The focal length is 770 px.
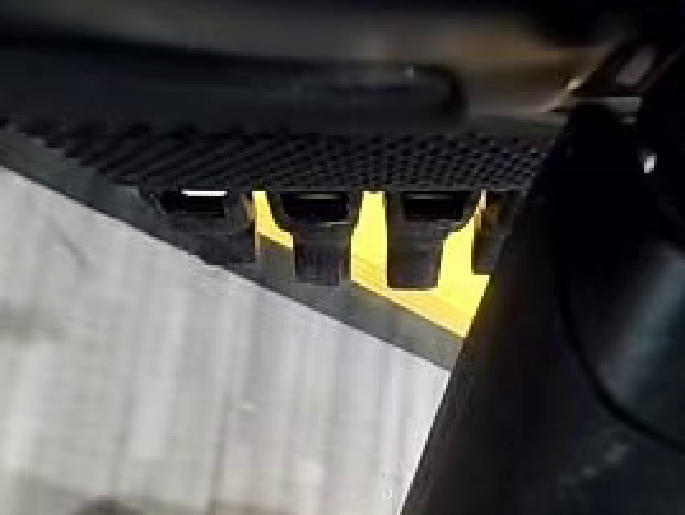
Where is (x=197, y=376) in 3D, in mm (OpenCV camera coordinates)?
(-135, 113, 725)

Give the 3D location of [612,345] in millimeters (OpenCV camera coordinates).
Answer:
(20, 7, 56)

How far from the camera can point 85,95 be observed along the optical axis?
0.227ft

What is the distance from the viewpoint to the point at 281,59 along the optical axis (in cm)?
6.3

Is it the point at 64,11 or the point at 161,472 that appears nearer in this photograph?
the point at 64,11

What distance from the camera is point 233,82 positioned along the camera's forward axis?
66 millimetres

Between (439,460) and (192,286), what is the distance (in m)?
0.686

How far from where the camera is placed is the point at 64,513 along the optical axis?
0.619 metres

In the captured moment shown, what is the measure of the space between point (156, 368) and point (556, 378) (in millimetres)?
668

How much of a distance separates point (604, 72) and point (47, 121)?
0.167ft

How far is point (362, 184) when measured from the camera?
102 millimetres

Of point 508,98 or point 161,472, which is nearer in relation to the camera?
point 508,98

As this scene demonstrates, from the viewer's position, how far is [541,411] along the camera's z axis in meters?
0.060

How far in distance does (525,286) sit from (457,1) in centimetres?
2.2

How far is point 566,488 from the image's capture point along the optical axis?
2.36 inches

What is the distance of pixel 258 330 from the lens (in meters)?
0.784

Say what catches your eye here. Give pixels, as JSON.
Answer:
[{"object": "ribbed strip", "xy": [299, 154]}]
